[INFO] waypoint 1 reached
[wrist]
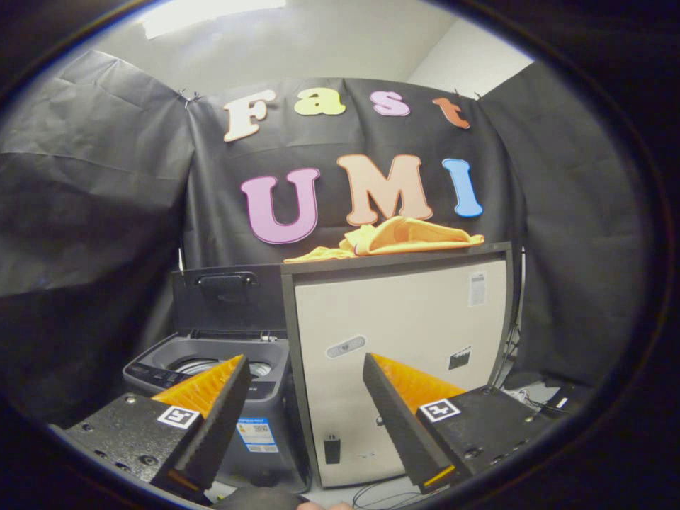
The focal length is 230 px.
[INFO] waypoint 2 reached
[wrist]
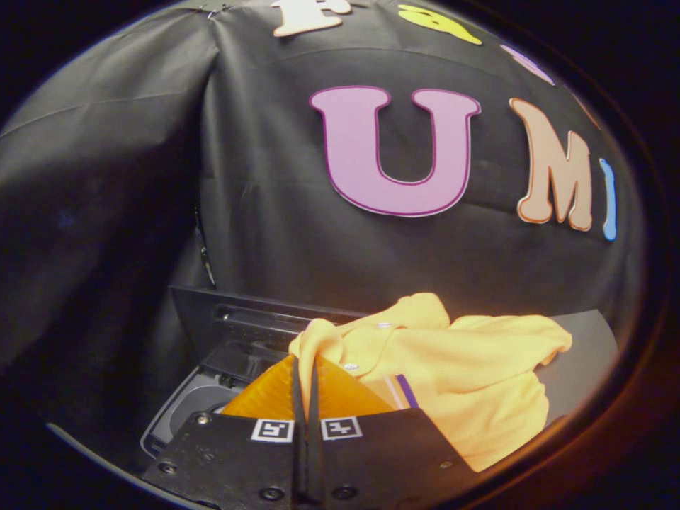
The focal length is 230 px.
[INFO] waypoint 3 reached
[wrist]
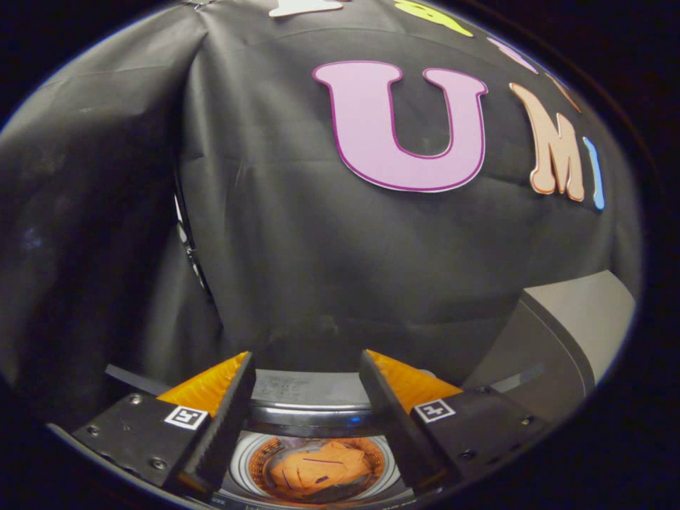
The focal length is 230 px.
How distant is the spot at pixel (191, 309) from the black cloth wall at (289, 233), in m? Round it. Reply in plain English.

The black cloth wall at (289, 233) and the spot at pixel (191, 309) sit about 0.21 m from each other.

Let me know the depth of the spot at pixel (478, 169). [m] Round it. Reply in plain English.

The spot at pixel (478, 169) appears at a camera distance of 0.25 m.

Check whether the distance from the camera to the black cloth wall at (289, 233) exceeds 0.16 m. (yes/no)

Yes

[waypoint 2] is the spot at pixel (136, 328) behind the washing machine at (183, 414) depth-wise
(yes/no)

Yes

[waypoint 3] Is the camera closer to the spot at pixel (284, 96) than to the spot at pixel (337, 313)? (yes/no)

Yes

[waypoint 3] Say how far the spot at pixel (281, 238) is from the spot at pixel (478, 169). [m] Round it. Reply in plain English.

The distance from the spot at pixel (281, 238) to the spot at pixel (478, 169) is 0.29 m.

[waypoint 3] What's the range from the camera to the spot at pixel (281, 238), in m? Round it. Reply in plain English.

Seen from the camera, the spot at pixel (281, 238) lies at a depth of 0.30 m.

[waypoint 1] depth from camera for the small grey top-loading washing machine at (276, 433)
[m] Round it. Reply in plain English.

From where the picture was taken, the small grey top-loading washing machine at (276, 433) is about 0.30 m away.

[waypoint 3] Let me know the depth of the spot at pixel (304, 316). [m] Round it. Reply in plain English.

Along the camera's viewing axis, the spot at pixel (304, 316) is 0.34 m out.

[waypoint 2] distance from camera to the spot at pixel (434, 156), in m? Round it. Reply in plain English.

From where the picture was taken, the spot at pixel (434, 156) is about 0.36 m away.

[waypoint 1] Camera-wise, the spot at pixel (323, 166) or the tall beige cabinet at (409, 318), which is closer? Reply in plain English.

In the comparison between the spot at pixel (323, 166) and the tall beige cabinet at (409, 318), the closer to the camera is the tall beige cabinet at (409, 318).

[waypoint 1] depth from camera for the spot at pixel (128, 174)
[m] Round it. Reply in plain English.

Looking through the camera, the spot at pixel (128, 174) is about 0.45 m away.

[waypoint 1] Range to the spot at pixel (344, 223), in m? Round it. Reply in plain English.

The range from the camera to the spot at pixel (344, 223) is 0.84 m.

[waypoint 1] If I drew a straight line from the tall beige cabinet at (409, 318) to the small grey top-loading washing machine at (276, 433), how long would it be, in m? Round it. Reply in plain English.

The vector from the tall beige cabinet at (409, 318) to the small grey top-loading washing machine at (276, 433) has a length of 0.35 m.

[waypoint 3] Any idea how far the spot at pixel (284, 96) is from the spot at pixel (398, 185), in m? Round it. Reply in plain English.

The real-world distance between the spot at pixel (284, 96) and the spot at pixel (398, 185) is approximately 0.19 m.

